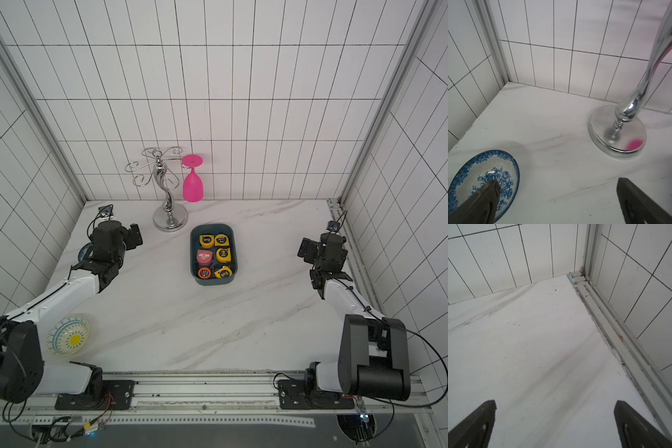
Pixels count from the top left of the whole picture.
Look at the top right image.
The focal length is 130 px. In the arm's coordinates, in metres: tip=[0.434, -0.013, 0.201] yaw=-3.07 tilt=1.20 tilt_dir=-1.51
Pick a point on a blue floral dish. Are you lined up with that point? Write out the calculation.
Blue floral dish: pixel (469, 174)
Where the gripper would land, going straight down: (550, 212)
Error right in the picture ≈ -0.166 m
Error up in the picture ≈ 0.057 m
Picture right, in the arm's axes = (cos(yaw), sin(yaw)) = (cos(-3.07), sin(-3.07)) = (-0.997, -0.072)
Picture up, in the arm's axes = (-sin(yaw), cos(yaw)) = (0.072, -0.997)
Move = error right · picture right + error up · picture up = -0.166 · (-0.997, -0.072) + 0.057 · (0.072, -0.997) = (0.170, -0.045) m
Goal = tip + move = (0.434, -0.013) + (0.170, -0.045) = (0.604, -0.058) m
Distance to move = √(0.170² + (-0.045)²) = 0.176 m
Lined up (within 0.02 m)? 0.176 ≥ 0.02, so no
